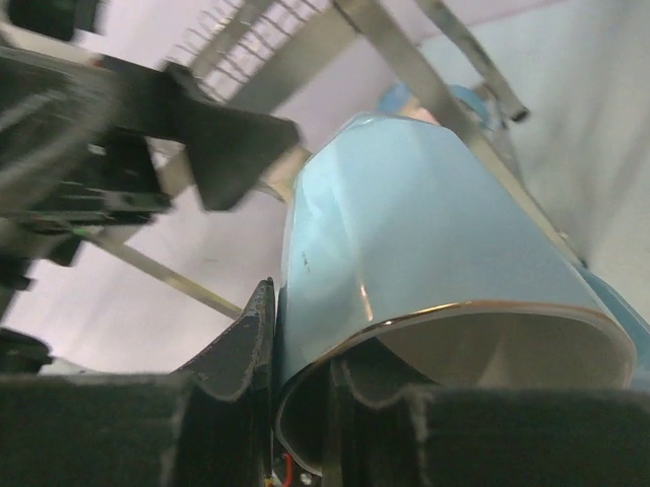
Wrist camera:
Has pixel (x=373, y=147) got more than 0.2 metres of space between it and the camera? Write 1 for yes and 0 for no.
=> 0
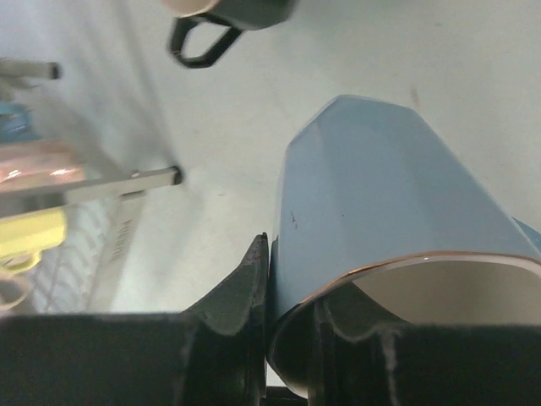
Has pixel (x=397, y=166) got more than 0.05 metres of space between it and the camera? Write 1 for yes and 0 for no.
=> 1
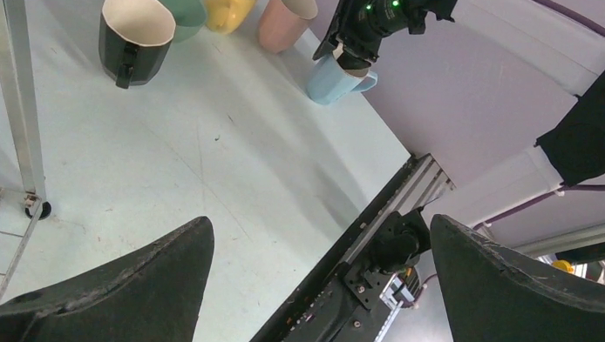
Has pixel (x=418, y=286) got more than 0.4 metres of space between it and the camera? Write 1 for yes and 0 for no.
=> 1
